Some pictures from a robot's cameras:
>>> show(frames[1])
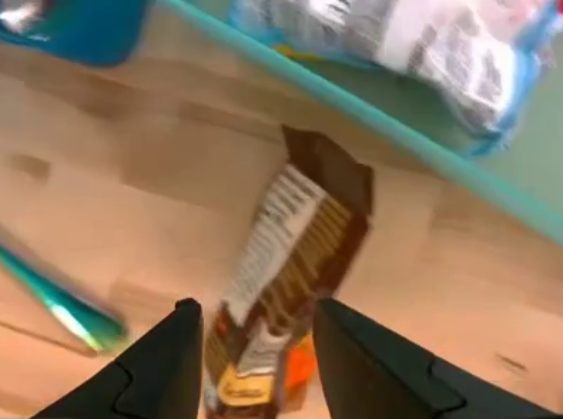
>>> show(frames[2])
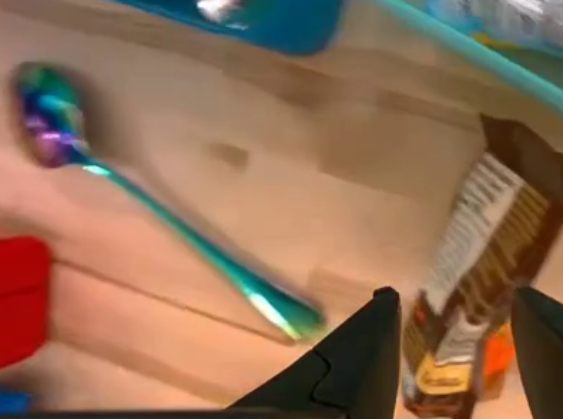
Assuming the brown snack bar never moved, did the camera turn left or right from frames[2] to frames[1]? right
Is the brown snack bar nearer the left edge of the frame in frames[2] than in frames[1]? no
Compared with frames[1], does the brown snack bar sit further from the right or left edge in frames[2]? left
